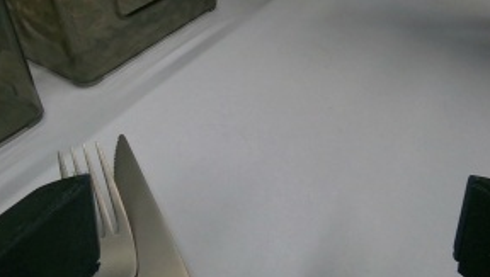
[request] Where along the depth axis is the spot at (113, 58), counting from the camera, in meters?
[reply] 0.235m
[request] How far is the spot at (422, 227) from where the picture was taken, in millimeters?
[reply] 176mm
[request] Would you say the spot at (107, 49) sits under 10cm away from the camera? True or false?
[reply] false
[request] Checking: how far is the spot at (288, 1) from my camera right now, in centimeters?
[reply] 34.4cm
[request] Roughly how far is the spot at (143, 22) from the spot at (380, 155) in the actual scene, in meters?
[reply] 0.171m
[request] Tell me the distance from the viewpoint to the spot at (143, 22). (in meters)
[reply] 0.246m
